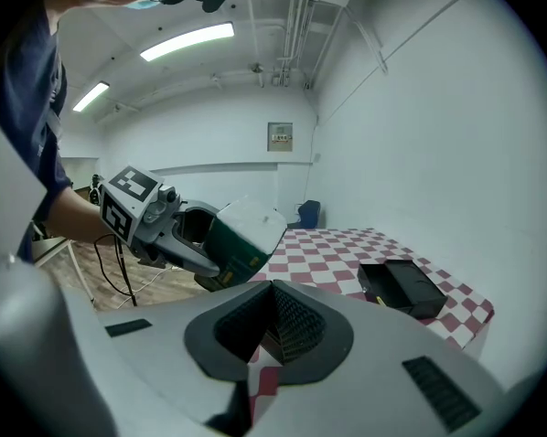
Operator: Along the optical axis, what's the offset from the table seen at (333, 261) to pixel (366, 154)? In inches, please. Return JSON.
Robot: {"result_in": 17.8}
Operator: From the camera, how far is pixel (198, 97)? In inches, please. Return JSON.
Robot: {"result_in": 82.0}
Operator: Which one's further back, pixel (147, 188) or pixel (349, 240)? Return JSON.
Robot: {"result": "pixel (349, 240)"}
Operator: What's the range from the camera to the packet seen at (237, 238)? In inches, please. Return JSON.
Robot: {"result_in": 4.7}
Operator: Please compute the straight-line distance between the packet seen at (237, 238) and pixel (349, 240). In inches, please. Return JSON.
Robot: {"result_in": 35.7}
Operator: What's the range from the camera to pixel (240, 157)? In inches, please. Return JSON.
Robot: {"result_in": 97.6}
